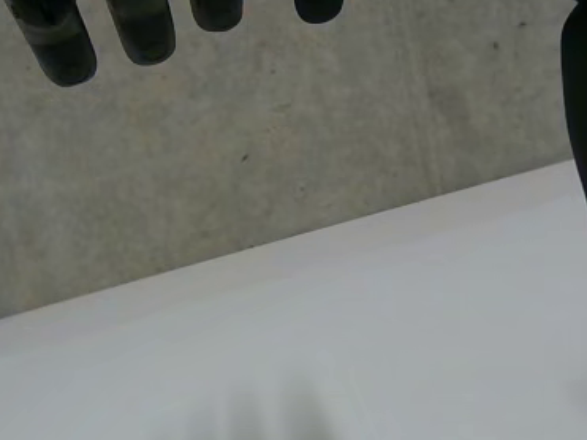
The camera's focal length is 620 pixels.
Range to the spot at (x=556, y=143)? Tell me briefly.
About 736 mm.
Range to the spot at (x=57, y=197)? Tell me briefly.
About 688 mm.
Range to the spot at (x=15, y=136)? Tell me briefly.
About 672 mm.
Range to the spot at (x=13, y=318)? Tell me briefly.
About 685 mm.
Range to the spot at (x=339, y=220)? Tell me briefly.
About 723 mm.
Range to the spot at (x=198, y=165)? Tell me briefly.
About 697 mm.
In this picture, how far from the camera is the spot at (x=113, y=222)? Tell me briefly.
The camera is 698 mm from the spot at (x=113, y=222).
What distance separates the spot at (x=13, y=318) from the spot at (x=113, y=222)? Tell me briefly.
Approximately 147 mm.
